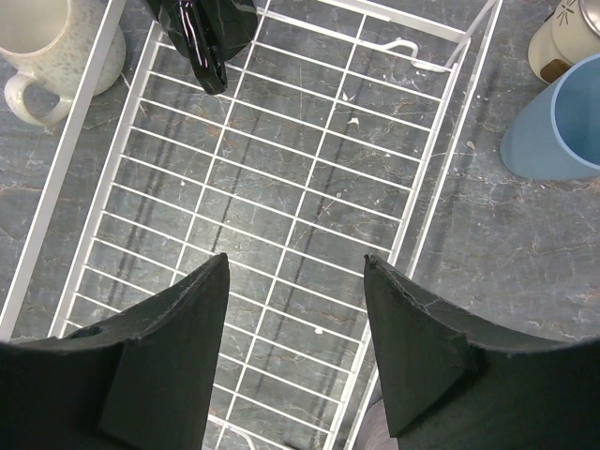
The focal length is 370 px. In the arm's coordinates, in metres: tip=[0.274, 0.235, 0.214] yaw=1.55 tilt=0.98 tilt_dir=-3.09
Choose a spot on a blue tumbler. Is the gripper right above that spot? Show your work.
Blue tumbler: at (550, 142)
Going straight down, the gripper lands at: (317, 262)
Error right in the picture ~ 0.160 m
Error up in the picture ~ 0.080 m
Picture right, in the arm's axes = (cos(yaw), sin(yaw)) = (cos(1.55), sin(1.55)) = (0.021, 1.000)
Picture up, in the arm's axes = (-sin(yaw), cos(yaw)) = (-1.000, 0.021)
Move = error right * picture right + error up * picture up = 0.160 * (0.021, 1.000) + 0.080 * (-1.000, 0.021) = (-0.077, 0.162) m
New position = tip + move = (0.274, 0.235) + (-0.077, 0.162) = (0.197, 0.397) m
Distance to move = sqrt((-0.077)**2 + 0.162**2) = 0.179 m
Lined up (within 0.02 m)? 0.179 >= 0.02, so no
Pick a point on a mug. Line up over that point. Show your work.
Mug: at (47, 23)
Going straight down, the gripper lands at: (317, 262)
Error right in the picture ~ -0.262 m
Error up in the picture ~ 0.230 m
Picture right, in the arm's axes = (cos(yaw), sin(yaw)) = (cos(1.55), sin(1.55)) = (0.021, 1.000)
Picture up, in the arm's axes = (-sin(yaw), cos(yaw)) = (-1.000, 0.021)
Move = error right * picture right + error up * picture up = -0.262 * (0.021, 1.000) + 0.230 * (-1.000, 0.021) = (-0.236, -0.257) m
New position = tip + move = (0.274, 0.235) + (-0.236, -0.257) = (0.038, -0.022) m
Distance to move = sqrt((-0.236)**2 + (-0.257)**2) = 0.349 m
Lined up to begin with (within 0.02 m)? 0.349 >= 0.02, so no
